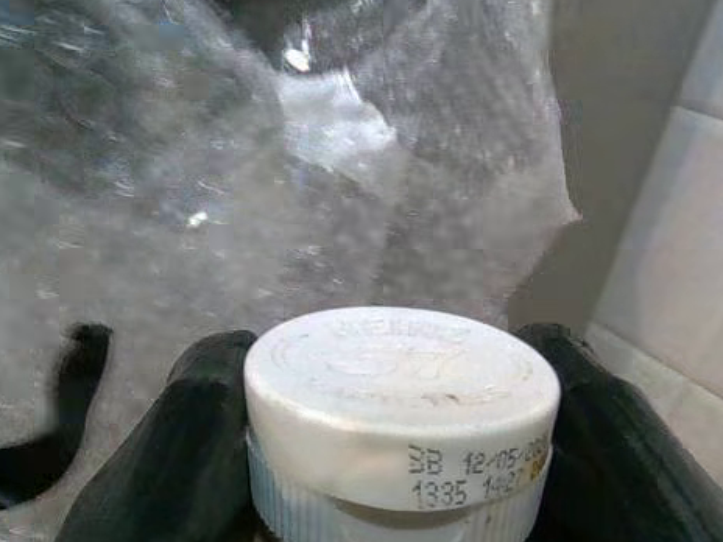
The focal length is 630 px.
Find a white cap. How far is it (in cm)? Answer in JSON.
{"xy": [401, 421], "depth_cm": 6.0}
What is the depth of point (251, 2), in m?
0.18
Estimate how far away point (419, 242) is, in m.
0.21
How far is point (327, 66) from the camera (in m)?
0.19
